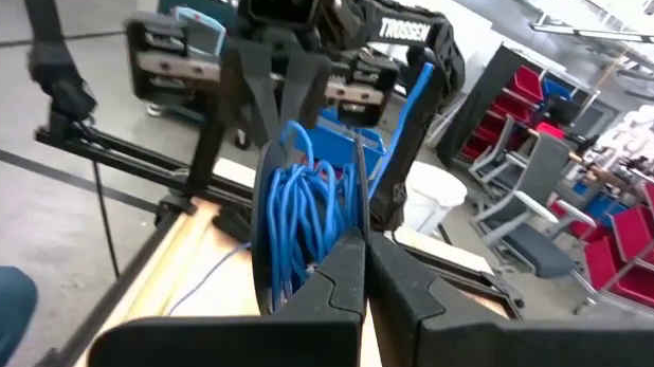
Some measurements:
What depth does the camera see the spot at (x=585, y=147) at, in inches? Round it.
127 in.
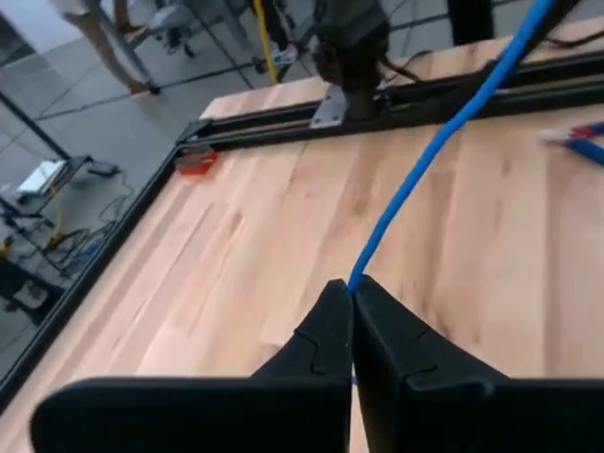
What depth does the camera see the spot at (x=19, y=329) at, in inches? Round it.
77 in.
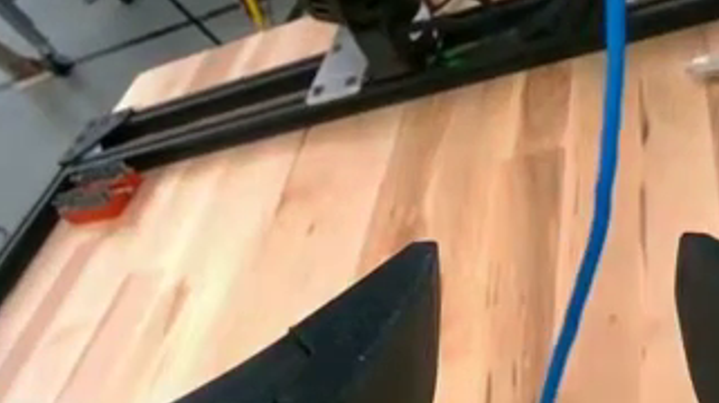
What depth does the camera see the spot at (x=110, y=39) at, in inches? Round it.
128 in.
